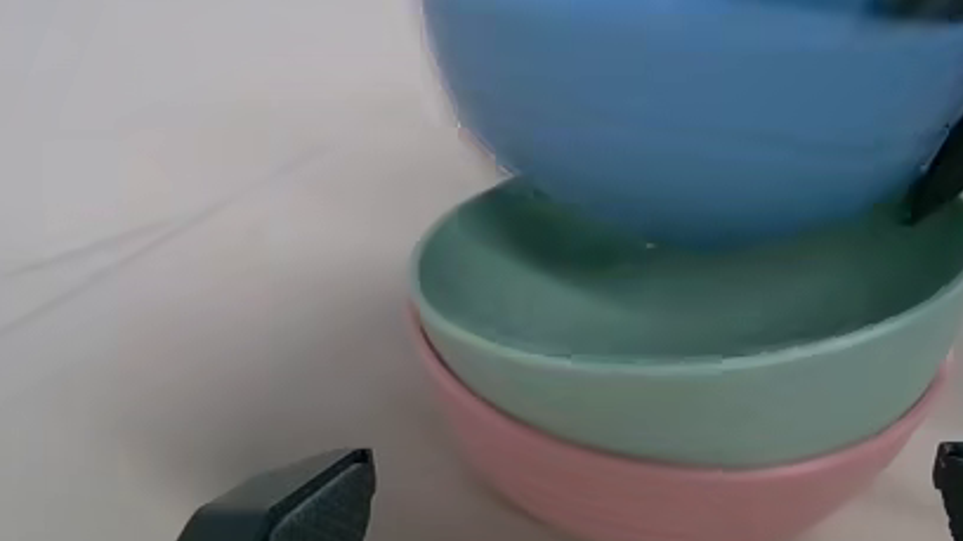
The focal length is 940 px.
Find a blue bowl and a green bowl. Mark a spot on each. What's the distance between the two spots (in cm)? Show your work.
Blue bowl: at (756, 145), depth ≈ 18.7 cm
Green bowl: at (772, 355), depth ≈ 16.3 cm
Difference in the image plane ≈ 4.3 cm
Depth difference = 18.7 - 16.3 = 2.4 cm
Distance = √(difference in the image plane² + depth difference²) = √(4.3² + 2.4²) = 4.9 cm
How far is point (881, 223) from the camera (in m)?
0.23
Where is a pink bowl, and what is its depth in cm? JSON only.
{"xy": [610, 499], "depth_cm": 18.7}
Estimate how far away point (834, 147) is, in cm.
18.8
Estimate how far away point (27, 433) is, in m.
0.26
